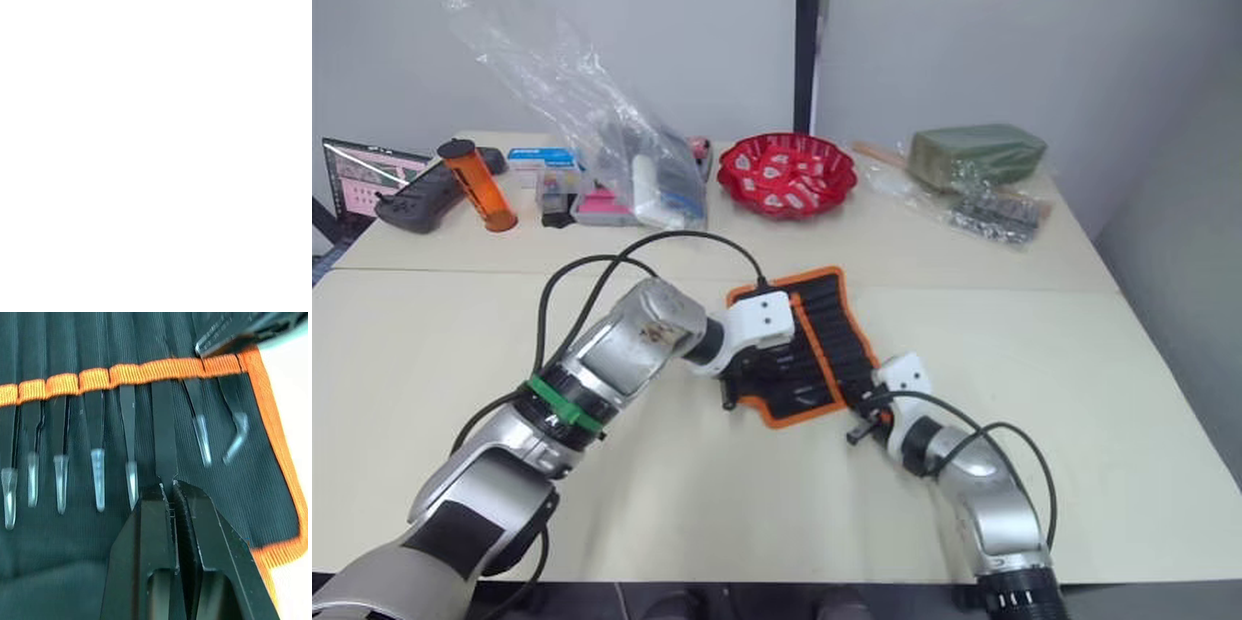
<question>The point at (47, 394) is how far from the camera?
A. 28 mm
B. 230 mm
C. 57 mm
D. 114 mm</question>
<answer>D</answer>
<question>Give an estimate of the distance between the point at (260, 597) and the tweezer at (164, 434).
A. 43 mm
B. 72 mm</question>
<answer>B</answer>
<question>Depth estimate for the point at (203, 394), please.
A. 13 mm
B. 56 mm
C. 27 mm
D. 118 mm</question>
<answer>D</answer>
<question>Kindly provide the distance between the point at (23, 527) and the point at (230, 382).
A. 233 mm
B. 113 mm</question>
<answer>B</answer>
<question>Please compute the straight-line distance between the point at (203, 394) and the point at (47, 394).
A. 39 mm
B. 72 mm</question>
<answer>B</answer>
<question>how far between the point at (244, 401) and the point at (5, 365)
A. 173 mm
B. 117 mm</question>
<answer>B</answer>
